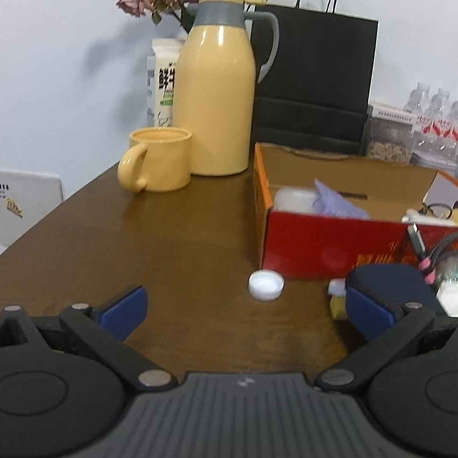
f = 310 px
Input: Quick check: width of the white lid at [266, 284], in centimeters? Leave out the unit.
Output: 3.0
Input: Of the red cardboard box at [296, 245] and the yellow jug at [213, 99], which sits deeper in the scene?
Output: yellow jug
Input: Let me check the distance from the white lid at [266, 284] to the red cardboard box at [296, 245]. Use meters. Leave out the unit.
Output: 0.043
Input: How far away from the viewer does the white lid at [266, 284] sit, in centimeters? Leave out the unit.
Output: 26.1
